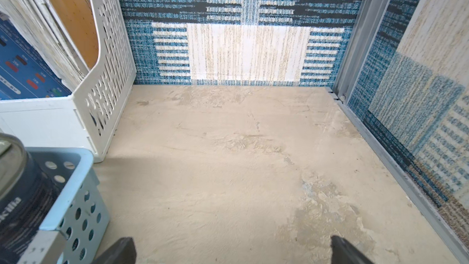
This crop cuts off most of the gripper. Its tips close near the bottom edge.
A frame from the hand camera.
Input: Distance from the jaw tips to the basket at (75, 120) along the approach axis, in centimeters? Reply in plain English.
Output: The along-axis distance from the fingertips to the basket at (75, 120) works out to 14.8 centimeters.
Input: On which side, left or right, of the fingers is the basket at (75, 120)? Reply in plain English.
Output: From the hand's current position, the basket at (75, 120) is to the left.
